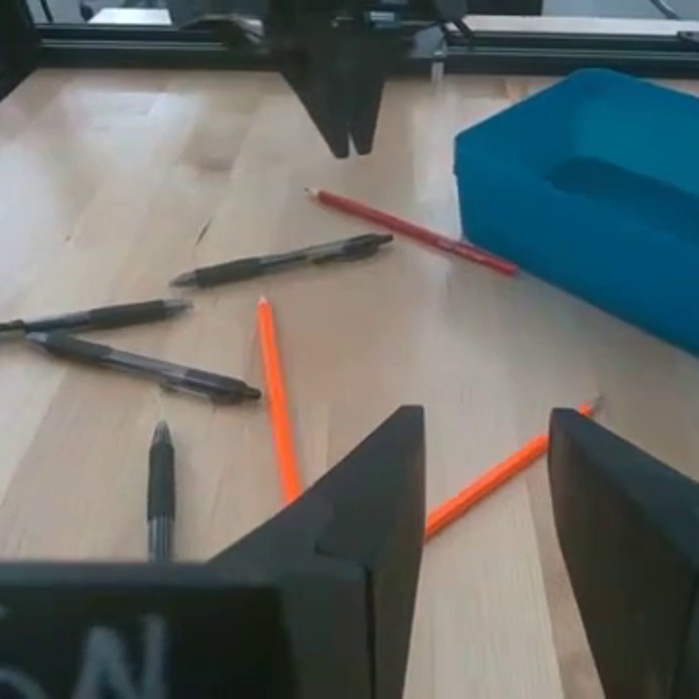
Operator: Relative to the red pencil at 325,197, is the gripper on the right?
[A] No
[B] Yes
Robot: B
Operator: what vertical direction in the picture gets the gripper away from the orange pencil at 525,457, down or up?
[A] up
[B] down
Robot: A
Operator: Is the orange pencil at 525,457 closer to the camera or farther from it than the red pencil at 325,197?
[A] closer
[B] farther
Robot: A
